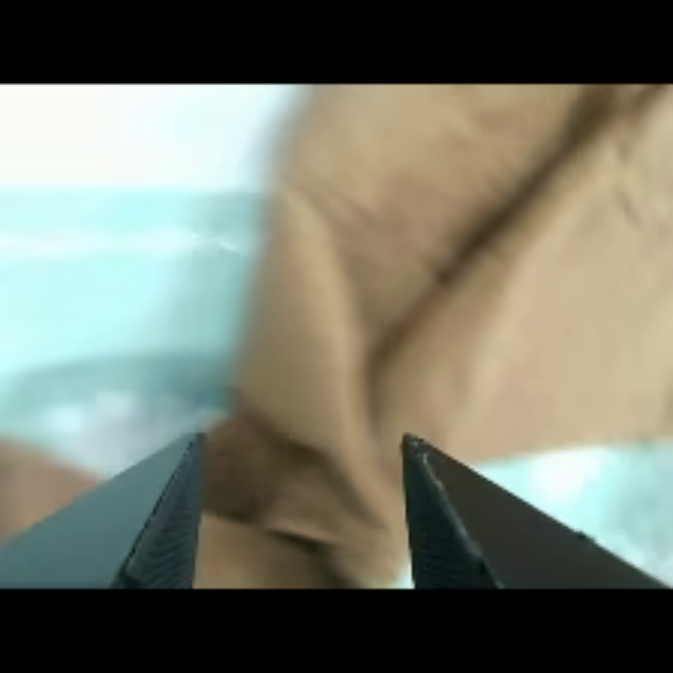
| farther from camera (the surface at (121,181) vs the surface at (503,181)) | The surface at (503,181) |
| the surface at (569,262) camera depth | 41.2 centimetres |
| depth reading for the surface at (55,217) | 23.1 centimetres |
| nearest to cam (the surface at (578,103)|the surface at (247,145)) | The surface at (247,145) |
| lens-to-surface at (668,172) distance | 45.2 centimetres |
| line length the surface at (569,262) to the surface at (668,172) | 10.6 centimetres |
